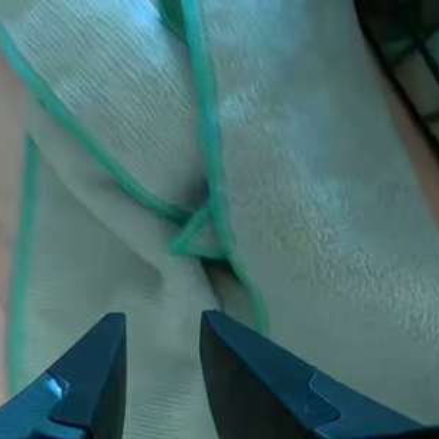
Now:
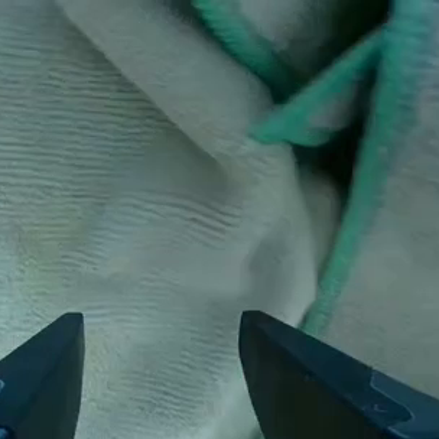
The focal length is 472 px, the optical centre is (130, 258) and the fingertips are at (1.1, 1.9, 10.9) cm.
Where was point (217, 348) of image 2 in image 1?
[175, 390]
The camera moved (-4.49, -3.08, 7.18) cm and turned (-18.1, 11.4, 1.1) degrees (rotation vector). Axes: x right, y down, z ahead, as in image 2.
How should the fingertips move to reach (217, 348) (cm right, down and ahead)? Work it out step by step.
In image 1: (175, 390)
Lens distortion: small
With the camera's turn undone = (175, 390) rotated by (18.1, -11.4, -1.1) degrees = (81, 237)
Parallax in x = 81 - 217 = -136 px
Pixels from centre = 81 - 130 = -49 px
Depth = (focal length * move right - pixels from centre * move ahead) / parallax = (472 * (-4.49) - (-49) * 7.18) / (-136) = (-2119.28 - (-351.82)) / (-136) = -1767.46 / (-136) = 13.0 cm
Right of the camera = (x - centre x) * depth / focal length = (217 - 130) * 13.0 / 472 = 2.4 cm
Down from the camera = (y - centre y) * depth / focal length = (348 - 258) * 13.0 / 472 = 2.5 cm
Offset = (right, down, depth) - fingertips = (2.4, 2.5, 13.0) - (1.1, 1.9, 10.9) = (1.3, 0.6, 2.1) cm
Between the fingers? no
